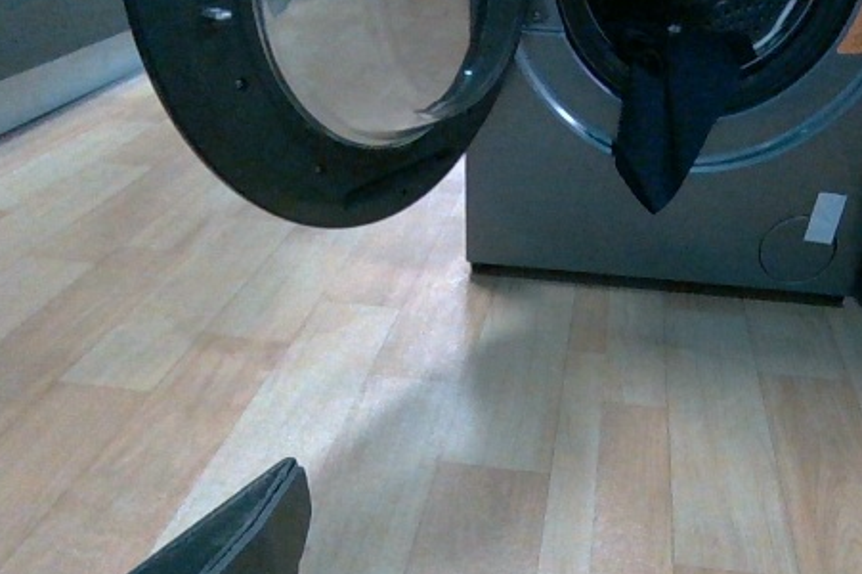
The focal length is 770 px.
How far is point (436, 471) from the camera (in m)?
0.85
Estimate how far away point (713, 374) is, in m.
1.04
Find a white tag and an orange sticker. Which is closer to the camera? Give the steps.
White tag: at (828, 213), depth: about 110.6 cm
Orange sticker: at (861, 37), depth: about 95.5 cm
Depths: 95.5 < 110.6
Answer: orange sticker
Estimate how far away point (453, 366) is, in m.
1.01
